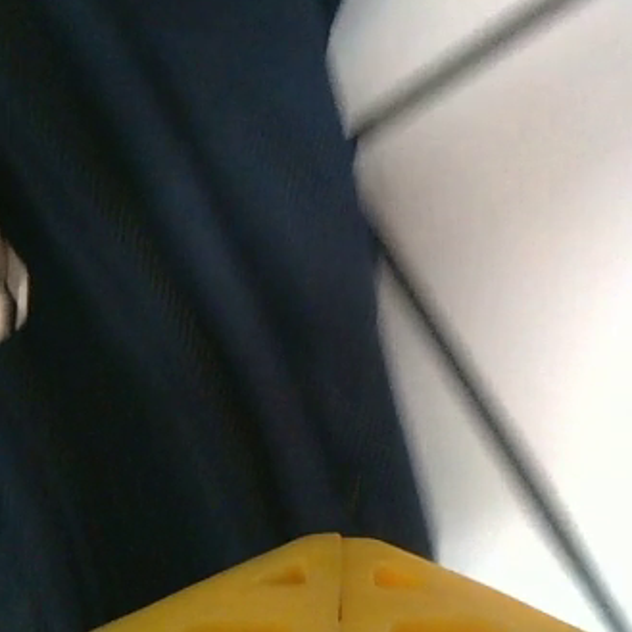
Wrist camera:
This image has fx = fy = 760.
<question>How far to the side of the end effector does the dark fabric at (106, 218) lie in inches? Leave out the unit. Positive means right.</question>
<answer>-1.3</answer>
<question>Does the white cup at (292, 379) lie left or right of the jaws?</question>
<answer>No white cup in view</answer>
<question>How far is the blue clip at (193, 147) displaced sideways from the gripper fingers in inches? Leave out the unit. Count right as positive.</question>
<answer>Not in frame</answer>
